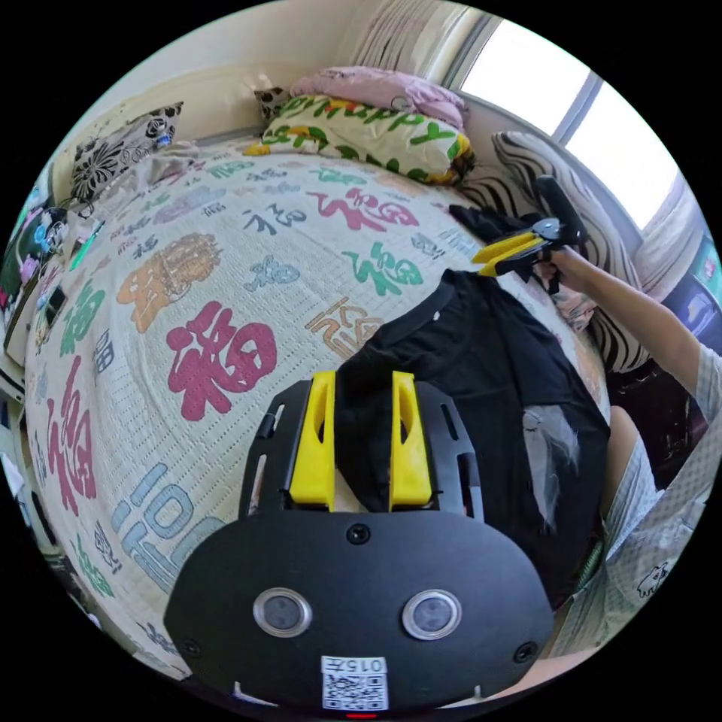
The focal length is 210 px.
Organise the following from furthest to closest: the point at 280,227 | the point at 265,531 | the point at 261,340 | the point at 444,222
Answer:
1. the point at 444,222
2. the point at 280,227
3. the point at 261,340
4. the point at 265,531

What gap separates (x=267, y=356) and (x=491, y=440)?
308 millimetres

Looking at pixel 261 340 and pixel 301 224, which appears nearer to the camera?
pixel 261 340

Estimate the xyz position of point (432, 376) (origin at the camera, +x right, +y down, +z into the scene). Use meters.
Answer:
(0.085, 0.010, 0.263)

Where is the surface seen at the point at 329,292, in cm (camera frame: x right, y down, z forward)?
(-5.2, -10.8, 29.1)

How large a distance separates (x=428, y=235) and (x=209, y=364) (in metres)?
0.51

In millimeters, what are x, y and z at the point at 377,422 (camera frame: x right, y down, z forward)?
(13, 57, 221)

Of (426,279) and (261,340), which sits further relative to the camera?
(426,279)

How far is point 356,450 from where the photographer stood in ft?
0.68

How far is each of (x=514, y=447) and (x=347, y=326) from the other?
0.979 feet

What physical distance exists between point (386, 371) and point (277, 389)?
0.402ft

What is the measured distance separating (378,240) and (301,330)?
256mm

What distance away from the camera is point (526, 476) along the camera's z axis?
0.791 feet

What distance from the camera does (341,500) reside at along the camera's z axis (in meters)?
0.19

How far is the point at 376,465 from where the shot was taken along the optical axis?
20.1 centimetres

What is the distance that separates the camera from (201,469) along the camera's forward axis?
0.17m

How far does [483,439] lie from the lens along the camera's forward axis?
0.25 meters

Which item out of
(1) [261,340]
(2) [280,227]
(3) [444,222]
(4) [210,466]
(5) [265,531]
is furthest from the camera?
(3) [444,222]

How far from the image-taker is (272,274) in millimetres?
284

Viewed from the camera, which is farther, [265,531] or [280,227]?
[280,227]

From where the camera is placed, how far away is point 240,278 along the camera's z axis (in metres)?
0.27

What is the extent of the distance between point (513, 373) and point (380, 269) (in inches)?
11.25

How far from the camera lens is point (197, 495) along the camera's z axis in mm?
154
